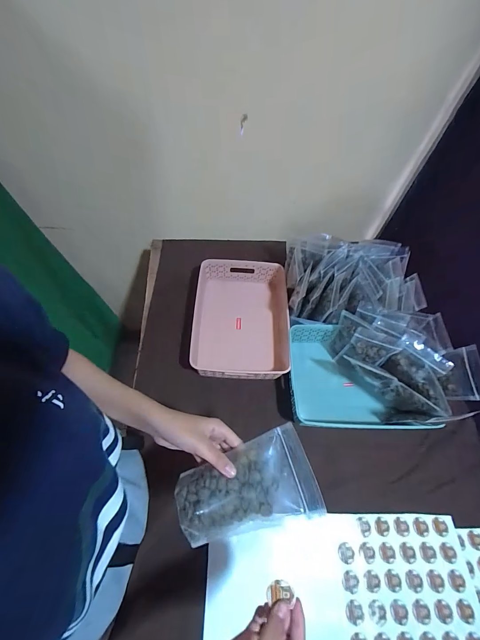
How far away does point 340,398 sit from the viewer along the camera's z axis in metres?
0.647

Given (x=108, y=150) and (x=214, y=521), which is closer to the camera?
(x=214, y=521)

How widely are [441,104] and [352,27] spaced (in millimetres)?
484

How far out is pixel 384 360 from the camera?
1.987ft

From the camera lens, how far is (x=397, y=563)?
0.503m

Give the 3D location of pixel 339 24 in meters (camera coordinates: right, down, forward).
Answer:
(0.150, -0.446, 0.416)

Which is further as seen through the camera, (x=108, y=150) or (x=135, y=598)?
(x=108, y=150)

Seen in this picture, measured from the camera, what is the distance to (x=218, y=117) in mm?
676

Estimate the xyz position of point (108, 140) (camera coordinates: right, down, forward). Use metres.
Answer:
(-0.371, -0.505, 0.774)

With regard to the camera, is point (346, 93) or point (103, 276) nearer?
point (346, 93)

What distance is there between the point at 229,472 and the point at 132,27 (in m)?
0.648

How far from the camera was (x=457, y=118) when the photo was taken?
78.6cm

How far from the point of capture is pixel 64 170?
0.896 m

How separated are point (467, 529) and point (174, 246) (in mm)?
961

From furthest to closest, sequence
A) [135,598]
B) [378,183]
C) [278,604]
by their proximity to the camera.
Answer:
[378,183]
[135,598]
[278,604]

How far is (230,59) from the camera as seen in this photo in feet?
1.632

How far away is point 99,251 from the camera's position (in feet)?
3.860

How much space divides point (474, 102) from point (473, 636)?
3.889 ft

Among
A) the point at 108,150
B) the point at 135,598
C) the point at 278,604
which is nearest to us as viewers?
the point at 278,604

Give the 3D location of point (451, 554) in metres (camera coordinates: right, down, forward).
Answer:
(0.394, 0.436, 0.513)

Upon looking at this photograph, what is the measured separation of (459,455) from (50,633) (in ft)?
2.411

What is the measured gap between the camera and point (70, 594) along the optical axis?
23.8 centimetres

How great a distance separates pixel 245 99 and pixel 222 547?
91.1 centimetres
